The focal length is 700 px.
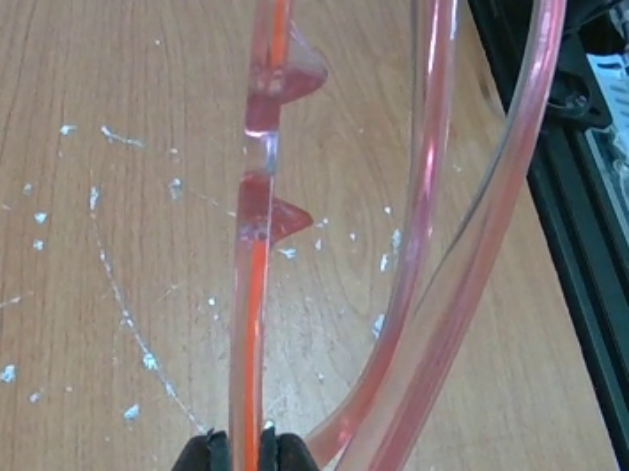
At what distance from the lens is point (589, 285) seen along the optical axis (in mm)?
411

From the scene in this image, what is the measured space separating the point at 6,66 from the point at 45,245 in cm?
8.8

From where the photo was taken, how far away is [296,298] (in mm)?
309

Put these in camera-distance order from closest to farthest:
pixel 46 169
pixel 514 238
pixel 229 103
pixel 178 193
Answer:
pixel 46 169 → pixel 178 193 → pixel 229 103 → pixel 514 238

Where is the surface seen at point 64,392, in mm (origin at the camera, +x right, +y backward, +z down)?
(-90, -241, 56)

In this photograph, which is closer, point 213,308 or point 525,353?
point 213,308

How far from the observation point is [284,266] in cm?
31.4

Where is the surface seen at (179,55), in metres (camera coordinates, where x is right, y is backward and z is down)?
(-0.067, -0.341, -0.090)

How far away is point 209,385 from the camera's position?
270 millimetres

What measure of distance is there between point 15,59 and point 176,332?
14.2 cm

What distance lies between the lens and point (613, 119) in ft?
1.62

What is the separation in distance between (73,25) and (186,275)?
0.443 feet

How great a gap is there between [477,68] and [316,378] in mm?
257

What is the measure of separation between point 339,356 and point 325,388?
0.02 meters

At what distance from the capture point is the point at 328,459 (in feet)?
0.93

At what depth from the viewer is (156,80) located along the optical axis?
327mm

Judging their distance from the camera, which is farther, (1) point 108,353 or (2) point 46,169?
(2) point 46,169

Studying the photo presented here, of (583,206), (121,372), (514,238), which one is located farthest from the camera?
(583,206)

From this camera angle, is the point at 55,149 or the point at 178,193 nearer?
the point at 55,149

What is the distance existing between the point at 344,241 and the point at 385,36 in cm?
15.7

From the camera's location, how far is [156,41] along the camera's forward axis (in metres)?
0.34

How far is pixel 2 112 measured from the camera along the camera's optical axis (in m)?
0.28

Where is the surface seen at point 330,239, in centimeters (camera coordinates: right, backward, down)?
(0.7, -33.4, 0.2)
